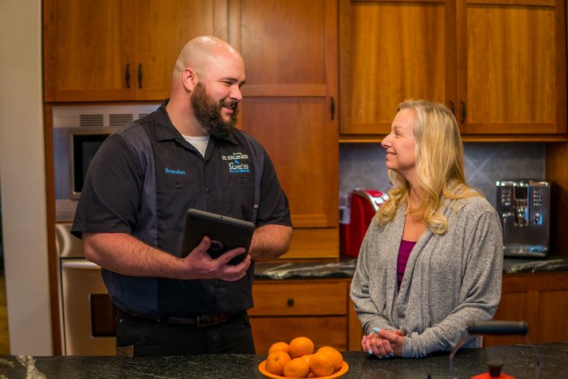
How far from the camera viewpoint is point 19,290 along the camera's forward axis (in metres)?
3.36

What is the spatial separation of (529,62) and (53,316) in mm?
2802

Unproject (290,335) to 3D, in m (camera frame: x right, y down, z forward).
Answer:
(0.03, 0.71, 3.25)

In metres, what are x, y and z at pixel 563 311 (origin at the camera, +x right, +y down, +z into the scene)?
(1.41, 0.61, 3.39)

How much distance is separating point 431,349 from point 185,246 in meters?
0.69

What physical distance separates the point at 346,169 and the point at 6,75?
1.90m

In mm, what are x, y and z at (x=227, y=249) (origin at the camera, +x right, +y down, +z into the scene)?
(-148, 158, 1766)

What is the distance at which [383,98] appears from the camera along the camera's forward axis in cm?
349

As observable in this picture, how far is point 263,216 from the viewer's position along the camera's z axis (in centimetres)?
225

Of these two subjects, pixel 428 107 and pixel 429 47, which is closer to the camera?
pixel 428 107

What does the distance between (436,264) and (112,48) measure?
2.15 meters

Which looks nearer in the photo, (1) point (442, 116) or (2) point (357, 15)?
(1) point (442, 116)

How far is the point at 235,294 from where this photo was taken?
211cm

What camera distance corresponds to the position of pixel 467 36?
3.52m

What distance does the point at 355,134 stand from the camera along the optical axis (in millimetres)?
3516

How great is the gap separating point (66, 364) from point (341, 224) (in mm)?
2178

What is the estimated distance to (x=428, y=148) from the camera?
6.57ft

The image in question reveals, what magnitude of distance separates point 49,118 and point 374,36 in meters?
1.70

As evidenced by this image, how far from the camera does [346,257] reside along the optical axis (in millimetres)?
3607

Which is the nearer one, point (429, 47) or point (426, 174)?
point (426, 174)

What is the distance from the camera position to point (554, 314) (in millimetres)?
3391
